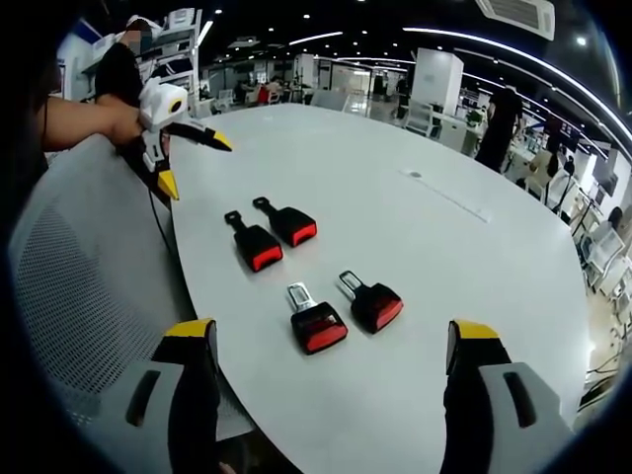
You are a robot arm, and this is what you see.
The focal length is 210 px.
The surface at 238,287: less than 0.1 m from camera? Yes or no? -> No
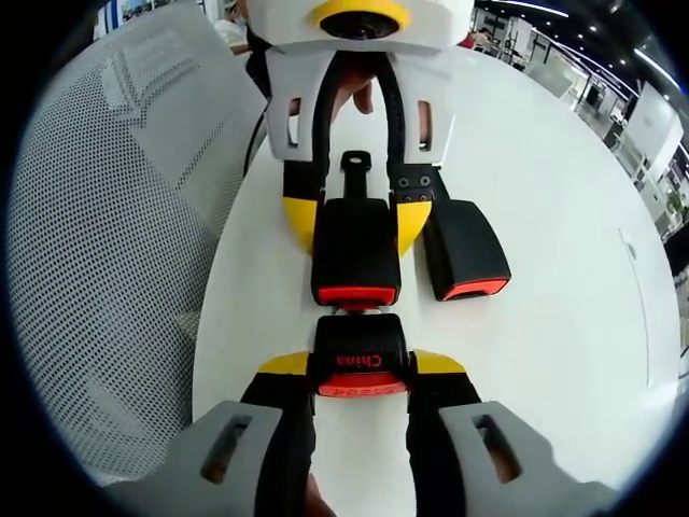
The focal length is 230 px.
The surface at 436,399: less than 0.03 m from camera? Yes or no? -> No
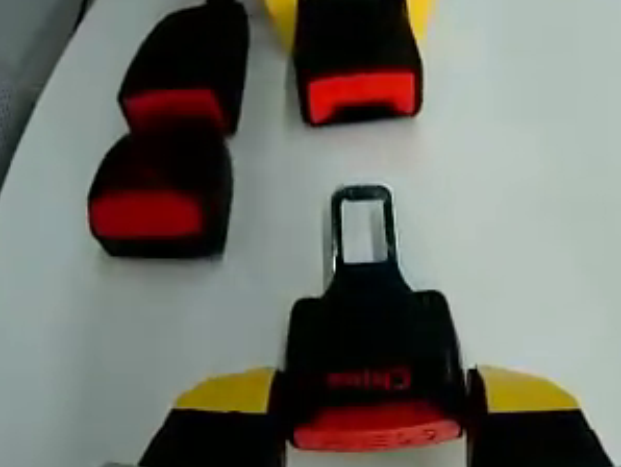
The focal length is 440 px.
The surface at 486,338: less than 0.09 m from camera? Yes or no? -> No
